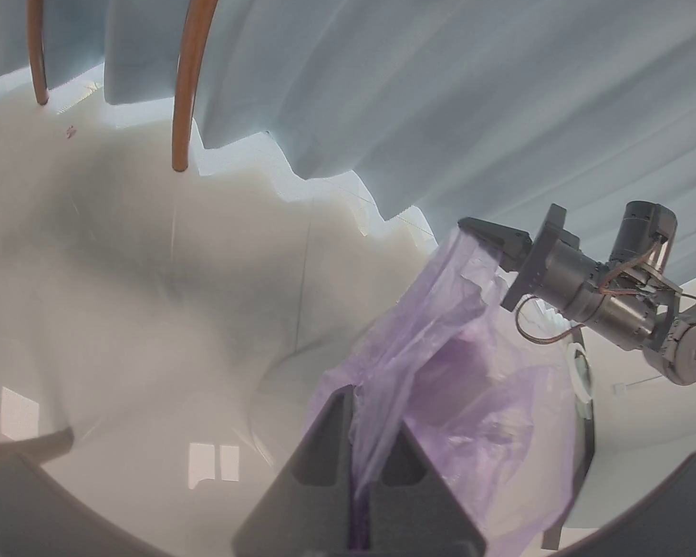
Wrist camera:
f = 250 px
In camera coordinates, the surface at (239, 447) has a depth of 275 millimetres.
The photo places the surface at (387, 49) at a depth of 235 millimetres.
The distance of the surface at (183, 167) from the surface at (196, 94) is about 122 millimetres.
The distance from the camera to the surface at (196, 94) is 273 millimetres.
The depth at the surface at (342, 353) is 416 millimetres.
In this image, the depth of the surface at (183, 167) is roughly 343 millimetres.
